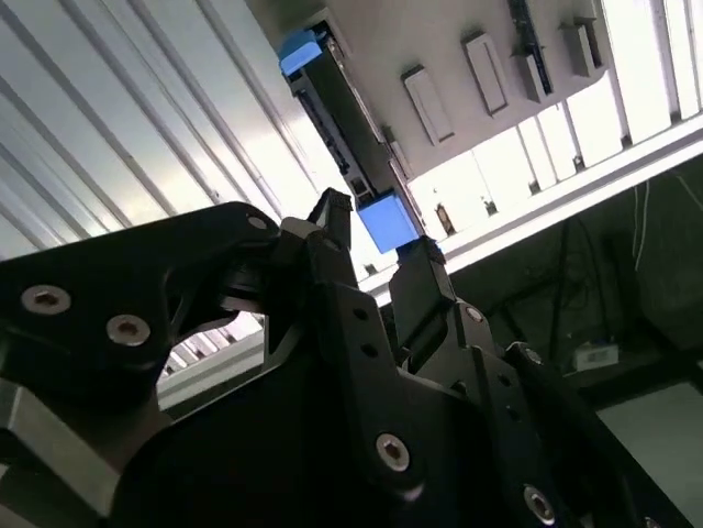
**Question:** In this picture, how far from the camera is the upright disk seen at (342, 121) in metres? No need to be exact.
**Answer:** Close to 0.19 m.

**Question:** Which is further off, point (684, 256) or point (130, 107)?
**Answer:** My answer is point (684, 256).

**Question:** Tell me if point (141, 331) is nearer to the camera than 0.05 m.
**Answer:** no

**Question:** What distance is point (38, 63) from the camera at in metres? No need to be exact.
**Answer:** Roughly 0.31 m from the viewpoint.

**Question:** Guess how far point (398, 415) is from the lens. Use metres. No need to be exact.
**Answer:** I'd say 0.07 m.

